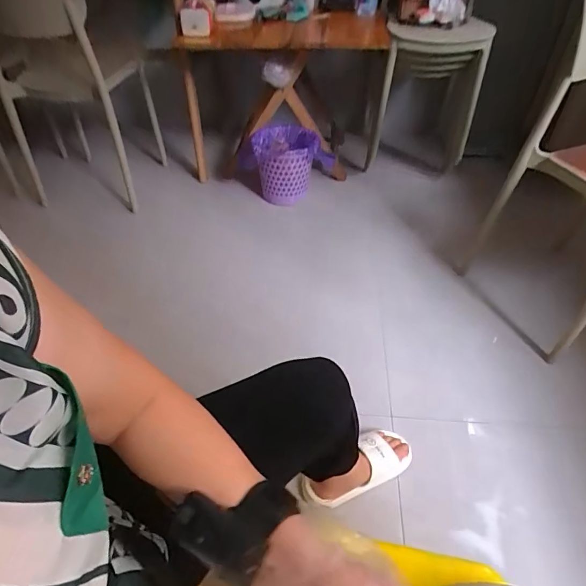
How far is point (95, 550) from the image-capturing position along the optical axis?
235mm

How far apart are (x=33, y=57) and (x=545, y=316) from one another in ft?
5.58

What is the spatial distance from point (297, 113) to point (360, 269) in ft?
1.92

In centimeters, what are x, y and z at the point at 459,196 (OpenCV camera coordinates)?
(54.5, -31.8, 137.1)

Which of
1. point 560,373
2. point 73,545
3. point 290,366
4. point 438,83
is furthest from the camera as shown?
point 438,83

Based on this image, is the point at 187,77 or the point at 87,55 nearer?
the point at 87,55

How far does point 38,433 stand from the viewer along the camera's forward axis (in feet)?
0.67

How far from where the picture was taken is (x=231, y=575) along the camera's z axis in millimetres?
266

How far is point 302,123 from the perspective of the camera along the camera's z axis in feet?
4.85

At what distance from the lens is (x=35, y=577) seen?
0.19m

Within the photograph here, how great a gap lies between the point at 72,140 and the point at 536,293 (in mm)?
1809

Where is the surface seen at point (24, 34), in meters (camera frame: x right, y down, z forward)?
(-0.773, -0.747, 1.206)

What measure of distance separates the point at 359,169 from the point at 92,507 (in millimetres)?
1638

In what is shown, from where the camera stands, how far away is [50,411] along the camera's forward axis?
0.21m

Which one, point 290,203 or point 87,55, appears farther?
point 290,203

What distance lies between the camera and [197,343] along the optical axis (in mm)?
1648

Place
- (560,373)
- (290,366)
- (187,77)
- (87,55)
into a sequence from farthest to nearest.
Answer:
(187,77), (87,55), (560,373), (290,366)

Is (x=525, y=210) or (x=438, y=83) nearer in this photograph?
(x=525, y=210)

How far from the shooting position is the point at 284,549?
0.29 meters

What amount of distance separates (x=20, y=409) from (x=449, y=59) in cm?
164.2

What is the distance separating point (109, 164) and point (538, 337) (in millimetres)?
1651

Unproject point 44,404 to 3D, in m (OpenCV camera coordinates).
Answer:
(-0.121, 0.054, 0.204)

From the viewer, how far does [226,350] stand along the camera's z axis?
62.50 inches
